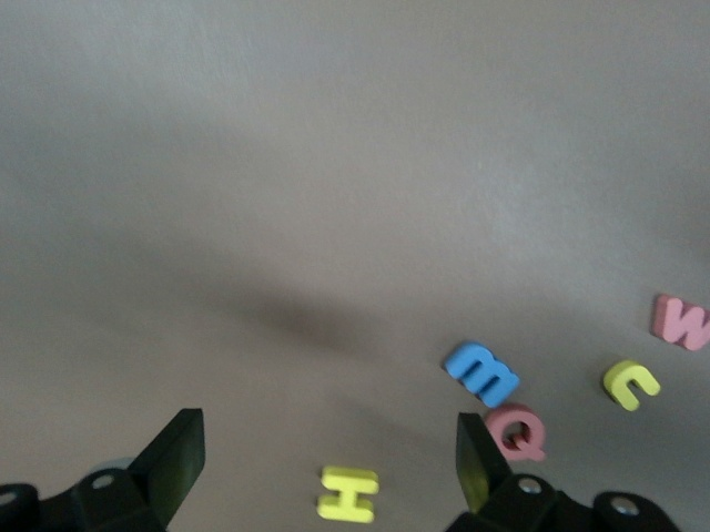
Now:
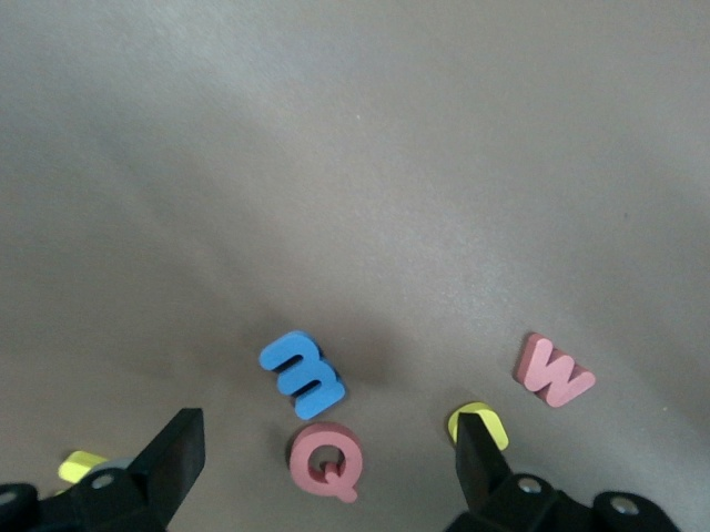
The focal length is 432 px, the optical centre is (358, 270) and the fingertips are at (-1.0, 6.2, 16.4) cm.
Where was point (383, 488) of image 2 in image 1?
[562, 444]
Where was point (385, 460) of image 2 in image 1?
[560, 423]
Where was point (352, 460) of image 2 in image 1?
[535, 429]
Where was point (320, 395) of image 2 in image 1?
[500, 386]
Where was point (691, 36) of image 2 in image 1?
out of view
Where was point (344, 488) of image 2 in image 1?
[533, 450]
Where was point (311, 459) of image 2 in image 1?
[503, 435]
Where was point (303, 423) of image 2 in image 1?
[490, 410]
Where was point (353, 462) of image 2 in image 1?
[536, 430]
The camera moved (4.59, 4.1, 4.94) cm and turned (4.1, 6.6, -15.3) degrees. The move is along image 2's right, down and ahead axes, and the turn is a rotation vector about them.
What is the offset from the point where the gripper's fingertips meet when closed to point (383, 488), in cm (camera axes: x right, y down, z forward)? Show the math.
In image 1: (562, 444)
Lens distortion: small
Without the rotation = (562, 444) rotated by (-4.1, -6.6, 15.3) degrees = (455, 514)
Disparity in x = 455 − 383 = 72 px
Pixels from centre = 455 − 358 = 97 px
Depth = (focal length × move right − pixels from centre × move ahead) ÷ disparity = (432 × 4.59 − 97 × 4.94) ÷ 72 = (1982.88 − 479.18) ÷ 72 = 1503.7 ÷ 72 = 20.9 cm
Right of the camera = (x − centre x) × depth ÷ focal length = (383 − 358) × 20.9 ÷ 432 = 1.2 cm
Down from the camera = (y − centre y) × depth ÷ focal length = (488 − 270) × 20.9 ÷ 432 = 10.5 cm
Offset = (right, down, depth) − fingertips = (1.2, 10.5, 20.9) − (-1.0, 6.2, 16.4) = (2.2, 4.3, 4.5) cm
Between the fingers? no
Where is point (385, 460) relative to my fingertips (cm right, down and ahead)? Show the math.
In image 1: (560, 423)
Lens distortion: small
Without the rotation = (560, 423) rotated by (-4.1, -6.6, 15.3) degrees = (458, 493)
Disparity in x = 458 − 385 = 73 px
Pixels from centre = 458 − 358 = 100 px
Depth = (focal length × move right − pixels from centre × move ahead) ÷ disparity = (432 × 4.59 − 100 × 4.94) ÷ 73 = (1982.88 − 494) ÷ 73 = 1488.88 ÷ 73 = 20.4 cm
Right of the camera = (x − centre x) × depth ÷ focal length = (385 − 358) × 20.4 ÷ 432 = 1.3 cm
Down from the camera = (y − centre y) × depth ÷ focal length = (460 − 270) × 20.4 ÷ 432 = 9.0 cm
Offset = (right, down, depth) − fingertips = (1.3, 9.0, 20.4) − (-1.0, 6.2, 16.4) = (2.3, 2.8, 4.0) cm
Between the fingers? no
